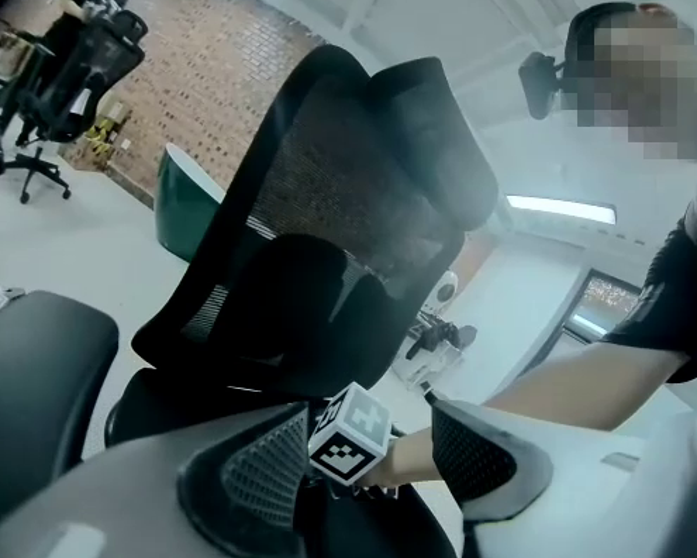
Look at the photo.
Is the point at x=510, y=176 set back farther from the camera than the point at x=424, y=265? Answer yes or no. yes
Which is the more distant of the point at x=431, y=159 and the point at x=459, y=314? point at x=459, y=314
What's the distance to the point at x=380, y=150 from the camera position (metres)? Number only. 0.340
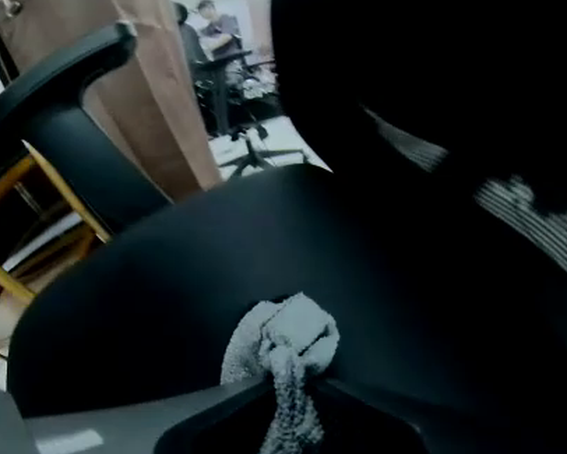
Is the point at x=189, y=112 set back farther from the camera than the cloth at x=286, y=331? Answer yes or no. yes
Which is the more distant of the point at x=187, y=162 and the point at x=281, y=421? point at x=187, y=162
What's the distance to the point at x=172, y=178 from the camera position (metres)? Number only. 0.498
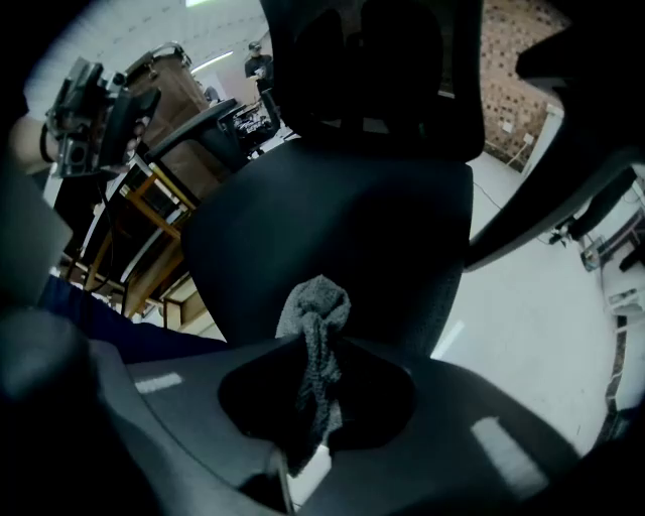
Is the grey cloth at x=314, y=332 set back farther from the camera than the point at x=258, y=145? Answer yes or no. no
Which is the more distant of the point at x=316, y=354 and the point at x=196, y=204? point at x=196, y=204
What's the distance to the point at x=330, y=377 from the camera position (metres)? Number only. 0.084
